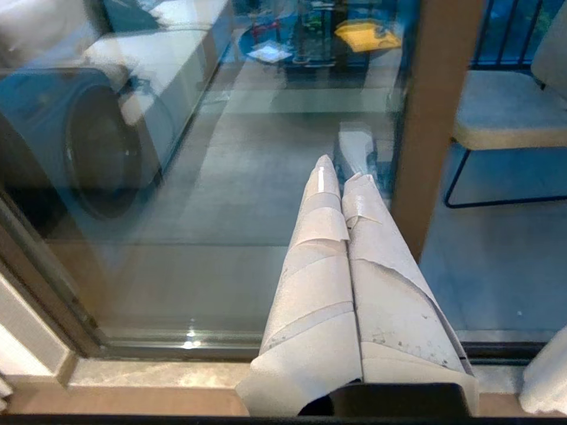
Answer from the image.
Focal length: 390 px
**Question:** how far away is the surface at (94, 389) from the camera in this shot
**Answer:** 1.276 meters

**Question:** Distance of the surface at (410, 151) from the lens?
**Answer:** 0.689 meters

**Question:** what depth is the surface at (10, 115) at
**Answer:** 0.712 meters

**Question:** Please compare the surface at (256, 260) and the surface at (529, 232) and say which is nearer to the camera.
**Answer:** The surface at (256, 260)

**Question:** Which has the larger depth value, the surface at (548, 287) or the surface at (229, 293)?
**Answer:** The surface at (548, 287)

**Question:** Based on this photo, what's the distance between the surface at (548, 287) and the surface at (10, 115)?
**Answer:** 1.694 meters

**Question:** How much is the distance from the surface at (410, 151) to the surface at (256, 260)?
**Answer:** 0.456 meters

